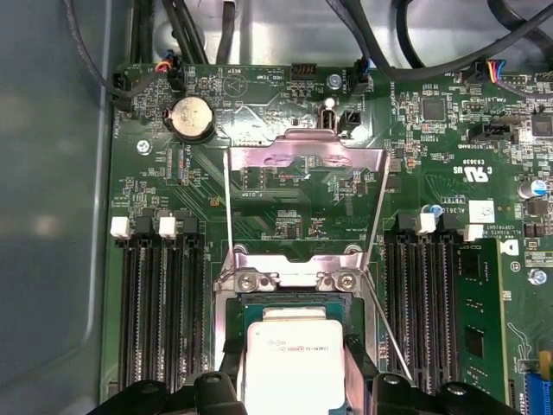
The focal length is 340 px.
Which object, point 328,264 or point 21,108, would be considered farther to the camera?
point 328,264

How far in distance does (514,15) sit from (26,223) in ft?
0.763

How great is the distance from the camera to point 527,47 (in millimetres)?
192

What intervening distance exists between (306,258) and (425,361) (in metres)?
0.074

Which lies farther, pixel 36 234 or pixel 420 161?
pixel 420 161

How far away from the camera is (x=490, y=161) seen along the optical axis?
17.5 centimetres

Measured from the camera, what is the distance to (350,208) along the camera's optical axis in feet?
0.555

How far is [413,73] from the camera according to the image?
16.9cm

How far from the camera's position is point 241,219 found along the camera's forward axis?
0.547ft

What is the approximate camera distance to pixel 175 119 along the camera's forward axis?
165 millimetres

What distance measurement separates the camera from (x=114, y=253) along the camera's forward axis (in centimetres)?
16.0

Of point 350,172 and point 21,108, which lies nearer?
point 21,108

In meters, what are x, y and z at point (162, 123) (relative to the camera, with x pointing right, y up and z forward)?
(-0.056, 0.044, 0.170)

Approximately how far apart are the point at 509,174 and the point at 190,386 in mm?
178

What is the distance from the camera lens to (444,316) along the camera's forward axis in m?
0.161

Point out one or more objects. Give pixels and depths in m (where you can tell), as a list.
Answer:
- module (479,328): 0.145 m
- cpu cover (302,151)
- coin battery (191,117): 0.165 m

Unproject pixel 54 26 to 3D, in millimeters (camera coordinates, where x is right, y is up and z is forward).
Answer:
(-82, 68, 126)

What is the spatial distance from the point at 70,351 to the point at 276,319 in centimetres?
8.5
